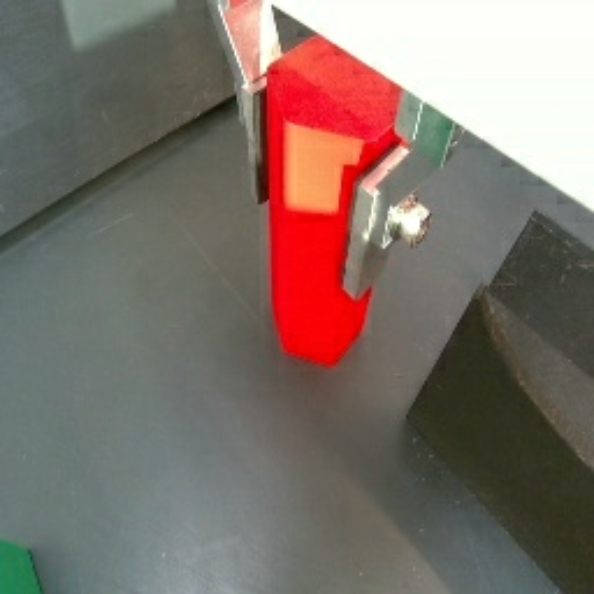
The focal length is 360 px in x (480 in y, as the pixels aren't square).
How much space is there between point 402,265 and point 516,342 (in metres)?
0.07

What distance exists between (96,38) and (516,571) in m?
0.31

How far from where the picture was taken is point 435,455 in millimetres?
167

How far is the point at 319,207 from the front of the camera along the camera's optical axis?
0.12m

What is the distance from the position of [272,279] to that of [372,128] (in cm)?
7.5

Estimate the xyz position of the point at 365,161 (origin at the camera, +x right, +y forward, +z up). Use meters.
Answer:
(0.023, 0.110, 0.032)

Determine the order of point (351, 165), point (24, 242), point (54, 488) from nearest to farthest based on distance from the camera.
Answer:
1. point (351, 165)
2. point (54, 488)
3. point (24, 242)

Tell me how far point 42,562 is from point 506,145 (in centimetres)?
18.8

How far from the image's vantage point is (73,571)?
0.14 metres

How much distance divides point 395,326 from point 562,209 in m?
0.15

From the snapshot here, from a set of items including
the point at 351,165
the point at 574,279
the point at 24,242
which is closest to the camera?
the point at 351,165

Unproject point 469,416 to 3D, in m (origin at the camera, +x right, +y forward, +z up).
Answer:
(0.070, 0.140, -0.034)

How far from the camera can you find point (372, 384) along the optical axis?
0.599 feet

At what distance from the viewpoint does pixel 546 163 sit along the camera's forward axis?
0.07m

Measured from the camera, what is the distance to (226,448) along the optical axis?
0.544 ft

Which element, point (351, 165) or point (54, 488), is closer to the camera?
point (351, 165)

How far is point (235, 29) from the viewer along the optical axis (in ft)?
0.40

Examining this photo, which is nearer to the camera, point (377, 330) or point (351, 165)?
point (351, 165)

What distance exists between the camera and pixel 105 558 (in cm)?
14.5

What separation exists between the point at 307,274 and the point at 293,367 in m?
0.05

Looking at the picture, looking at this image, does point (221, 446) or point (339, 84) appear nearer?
point (339, 84)

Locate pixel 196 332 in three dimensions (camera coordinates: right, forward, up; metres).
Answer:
(-0.050, 0.193, -0.013)

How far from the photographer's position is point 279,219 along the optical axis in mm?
137
